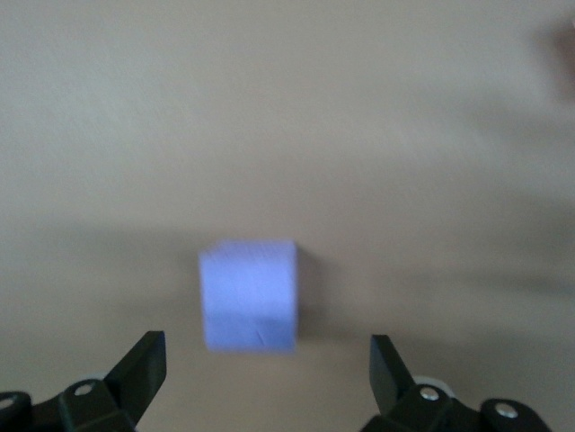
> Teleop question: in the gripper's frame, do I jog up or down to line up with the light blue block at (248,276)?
up
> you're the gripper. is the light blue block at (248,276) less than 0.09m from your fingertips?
yes
